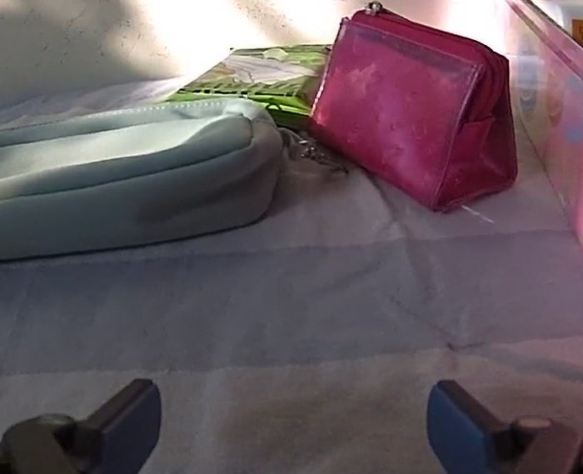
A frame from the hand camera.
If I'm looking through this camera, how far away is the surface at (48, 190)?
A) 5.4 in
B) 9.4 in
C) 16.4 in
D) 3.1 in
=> B)
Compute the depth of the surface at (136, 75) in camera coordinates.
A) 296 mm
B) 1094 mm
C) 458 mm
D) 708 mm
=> C)
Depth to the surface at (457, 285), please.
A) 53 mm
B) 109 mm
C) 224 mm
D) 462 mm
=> C)
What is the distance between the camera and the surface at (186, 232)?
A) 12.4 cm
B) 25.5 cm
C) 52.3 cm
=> B)
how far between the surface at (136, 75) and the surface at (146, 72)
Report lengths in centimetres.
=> 0.8 cm.
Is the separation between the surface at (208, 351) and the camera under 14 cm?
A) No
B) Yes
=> A)
